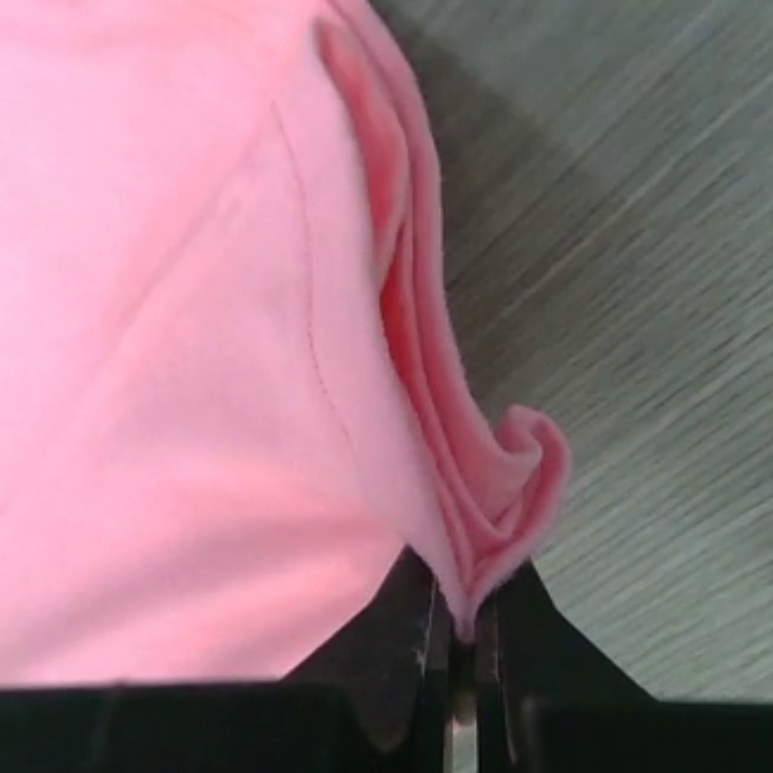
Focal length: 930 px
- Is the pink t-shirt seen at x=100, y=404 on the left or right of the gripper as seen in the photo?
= left
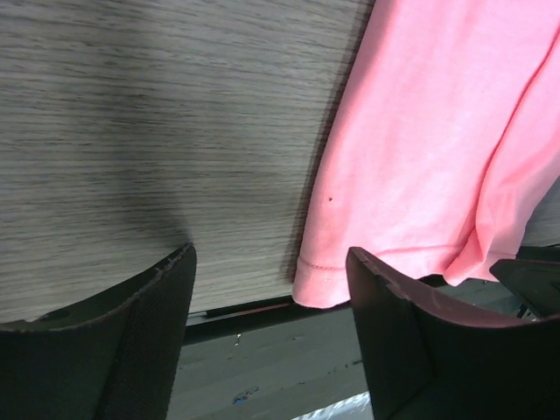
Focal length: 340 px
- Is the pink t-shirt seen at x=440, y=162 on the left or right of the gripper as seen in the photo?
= right
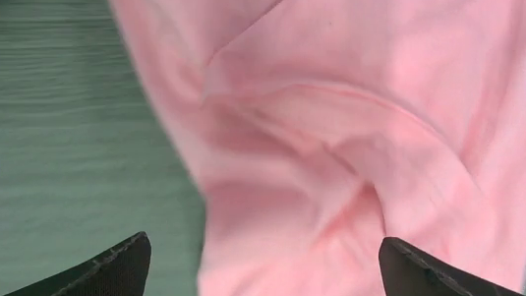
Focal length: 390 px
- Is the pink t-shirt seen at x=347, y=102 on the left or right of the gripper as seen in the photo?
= right
